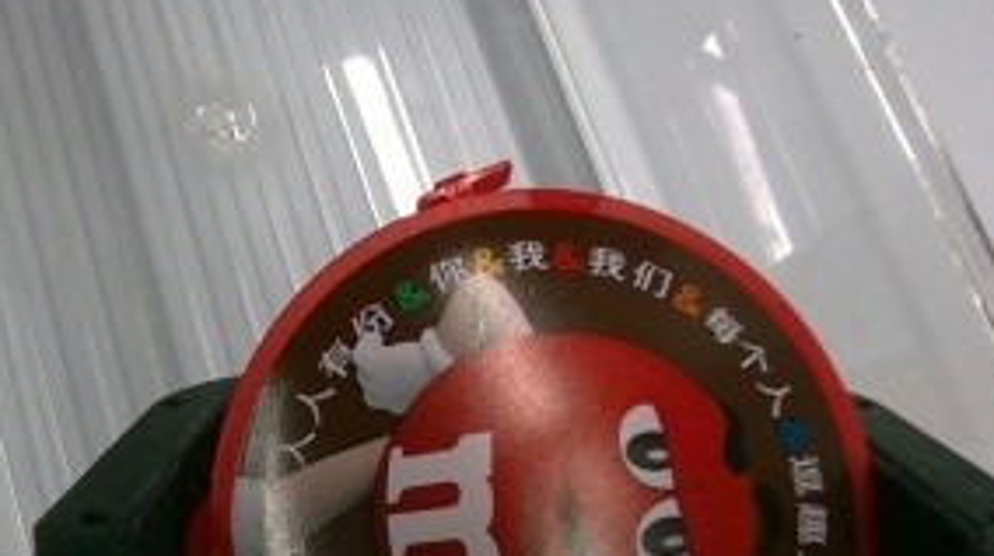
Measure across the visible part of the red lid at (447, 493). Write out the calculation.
Physical span: about 5.5 cm
Edges: (215, 493), (866, 493)
Apparent span = 866 - 215 = 651 px
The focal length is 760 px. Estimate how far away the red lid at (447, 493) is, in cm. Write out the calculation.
Distance = focal length * physical span / apparent span = 760 * 5.5 / 651 = 6.4 cm
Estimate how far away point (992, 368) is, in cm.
16.4
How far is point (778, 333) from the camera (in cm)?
6.6
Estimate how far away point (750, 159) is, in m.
0.170
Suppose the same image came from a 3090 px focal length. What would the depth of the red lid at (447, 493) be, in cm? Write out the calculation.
Distance = focal length * physical span / apparent span = 3090 * 5.5 / 651 = 26.1 cm
